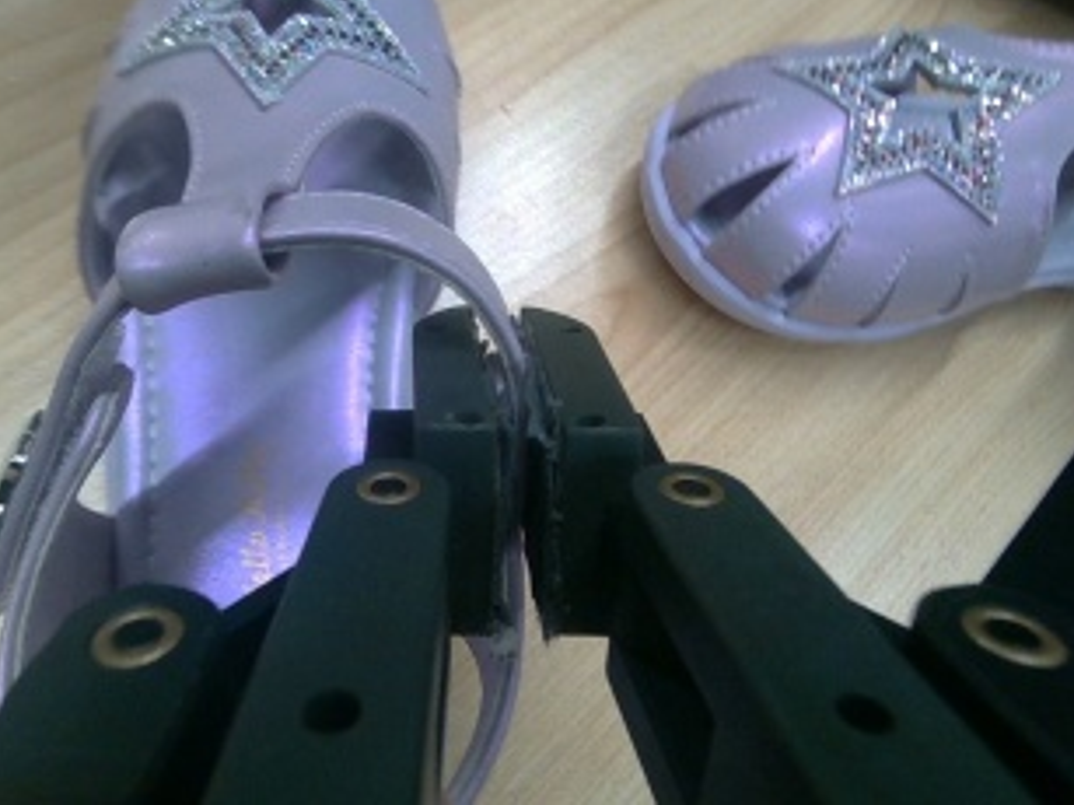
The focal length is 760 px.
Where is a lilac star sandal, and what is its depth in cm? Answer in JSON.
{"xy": [907, 176], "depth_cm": 14.8}
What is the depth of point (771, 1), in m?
0.217
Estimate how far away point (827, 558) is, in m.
0.160
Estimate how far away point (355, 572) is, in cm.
6.5
